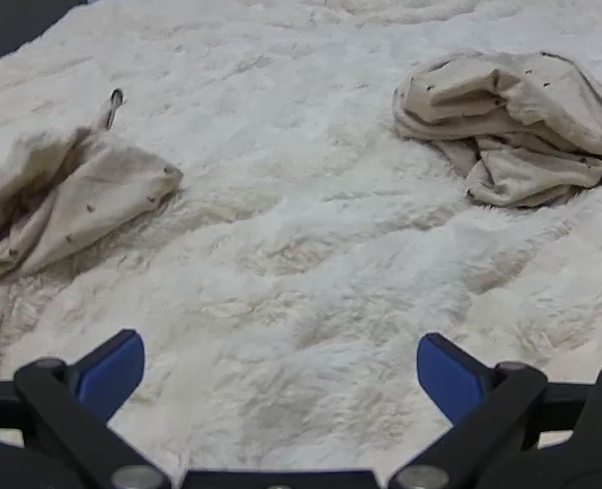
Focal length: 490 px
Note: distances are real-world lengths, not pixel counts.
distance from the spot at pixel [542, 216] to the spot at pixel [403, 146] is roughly 0.148 metres
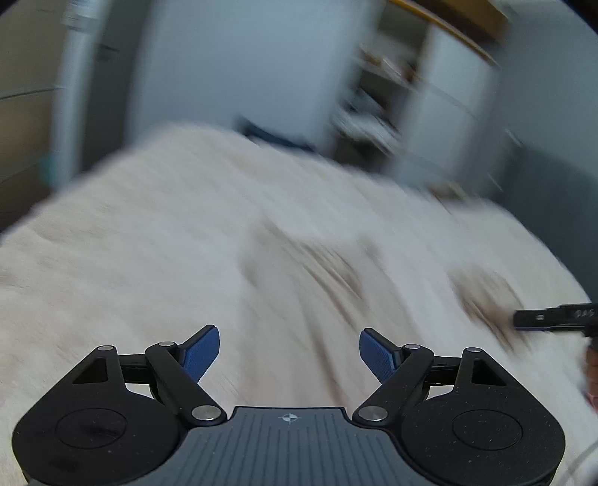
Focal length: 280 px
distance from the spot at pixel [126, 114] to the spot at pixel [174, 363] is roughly 2.500 metres
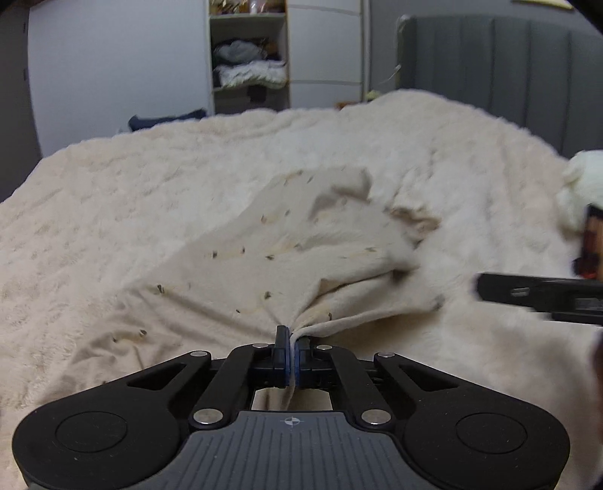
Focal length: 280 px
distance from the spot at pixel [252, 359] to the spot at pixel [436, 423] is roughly 0.066 metres
